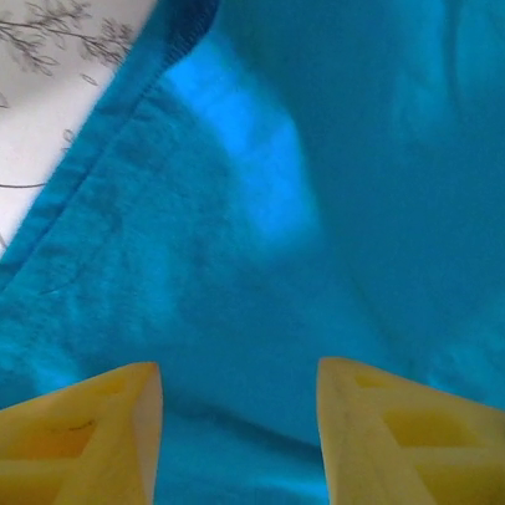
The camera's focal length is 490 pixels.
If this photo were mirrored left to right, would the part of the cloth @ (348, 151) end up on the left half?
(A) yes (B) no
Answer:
A
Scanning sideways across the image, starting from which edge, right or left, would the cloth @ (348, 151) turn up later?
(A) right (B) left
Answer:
B
